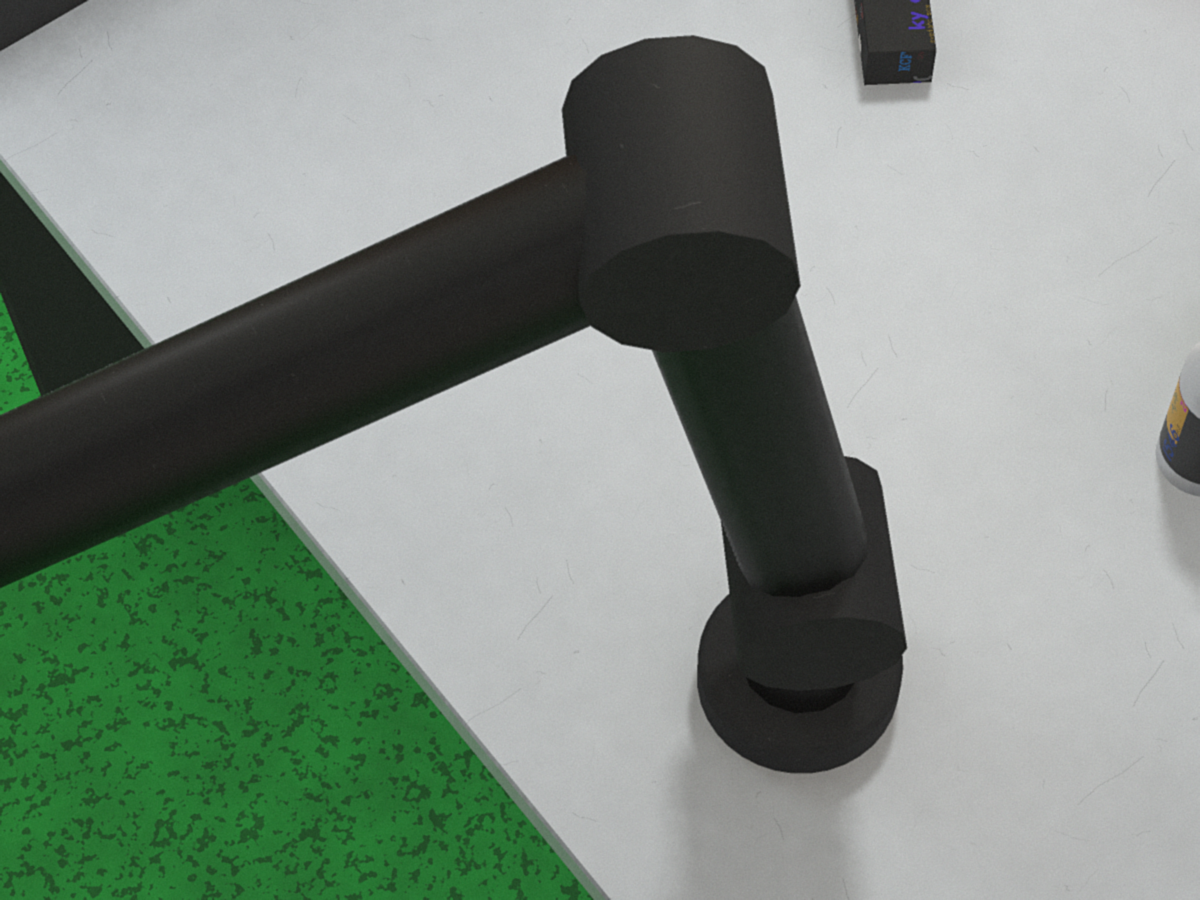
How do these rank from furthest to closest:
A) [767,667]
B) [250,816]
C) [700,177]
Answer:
[250,816]
[767,667]
[700,177]

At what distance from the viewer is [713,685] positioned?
1.561 meters

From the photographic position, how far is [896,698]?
1.560 m

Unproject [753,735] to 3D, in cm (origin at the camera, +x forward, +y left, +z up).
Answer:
(154.6, -9.1, -16.8)

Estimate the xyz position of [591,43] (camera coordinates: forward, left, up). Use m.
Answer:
(1.843, 0.006, 0.286)

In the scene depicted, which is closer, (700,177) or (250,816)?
(700,177)

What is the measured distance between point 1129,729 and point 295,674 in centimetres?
90.1

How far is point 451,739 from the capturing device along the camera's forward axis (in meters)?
2.235

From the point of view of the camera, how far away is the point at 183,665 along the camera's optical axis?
7.458ft

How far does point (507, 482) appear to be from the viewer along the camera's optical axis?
1671mm

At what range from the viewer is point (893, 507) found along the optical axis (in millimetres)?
1658

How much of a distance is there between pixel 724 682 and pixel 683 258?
52.2 cm

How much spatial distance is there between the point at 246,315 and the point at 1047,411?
2.295ft

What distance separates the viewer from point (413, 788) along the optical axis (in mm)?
2214

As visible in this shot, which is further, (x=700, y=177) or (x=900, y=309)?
(x=900, y=309)

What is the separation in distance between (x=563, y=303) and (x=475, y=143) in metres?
0.698

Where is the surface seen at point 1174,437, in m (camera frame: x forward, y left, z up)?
(1.627, -0.357, 0.008)

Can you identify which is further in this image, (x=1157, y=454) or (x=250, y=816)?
(x=250, y=816)

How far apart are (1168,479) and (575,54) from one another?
511 mm

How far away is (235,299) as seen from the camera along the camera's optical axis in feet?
5.716

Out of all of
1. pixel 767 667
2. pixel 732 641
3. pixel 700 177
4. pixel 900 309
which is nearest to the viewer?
pixel 700 177

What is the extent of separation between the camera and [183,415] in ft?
3.754

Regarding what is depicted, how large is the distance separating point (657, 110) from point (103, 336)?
1.165 metres
